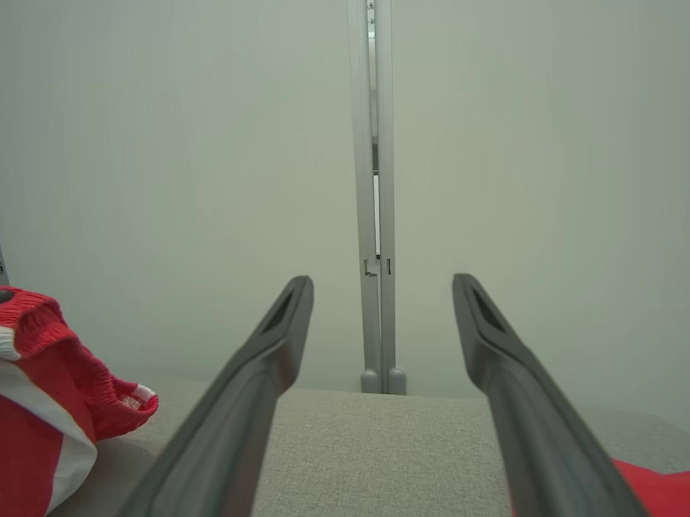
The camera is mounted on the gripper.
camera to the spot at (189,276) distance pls It's 657 mm away.
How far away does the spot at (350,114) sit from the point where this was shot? 528 mm or so.
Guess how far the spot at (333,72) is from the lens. 518 mm from the camera.
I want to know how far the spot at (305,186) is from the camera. Approximately 570 mm.
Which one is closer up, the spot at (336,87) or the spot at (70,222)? The nearer one is the spot at (336,87).
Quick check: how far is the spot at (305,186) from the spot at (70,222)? They're about 467 mm apart.
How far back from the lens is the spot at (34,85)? The depth is 621 mm.
